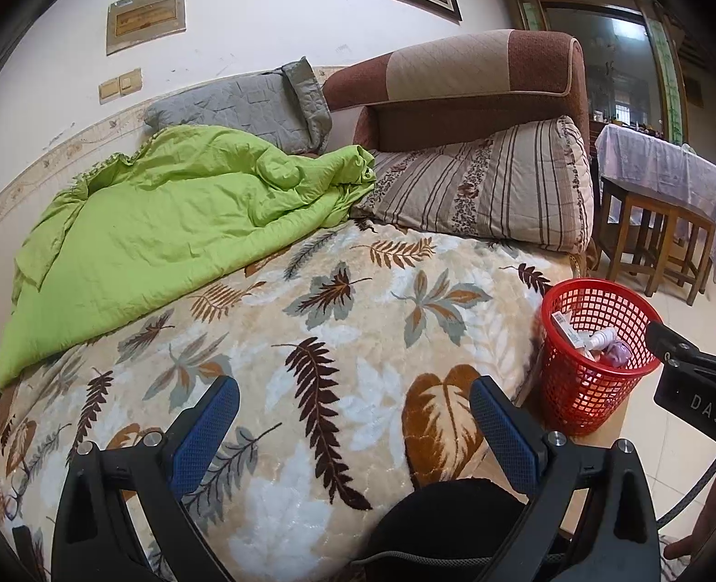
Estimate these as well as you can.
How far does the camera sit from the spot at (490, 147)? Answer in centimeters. 58.6 centimeters
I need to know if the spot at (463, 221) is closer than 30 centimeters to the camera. nope
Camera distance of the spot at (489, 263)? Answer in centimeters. 43.9 centimeters
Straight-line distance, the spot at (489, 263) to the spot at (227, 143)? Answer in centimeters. 74.9 centimeters
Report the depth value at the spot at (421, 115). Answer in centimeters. 75.4 centimeters
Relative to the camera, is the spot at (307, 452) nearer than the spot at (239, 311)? yep
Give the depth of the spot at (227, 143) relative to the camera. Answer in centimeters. 67.2 centimeters
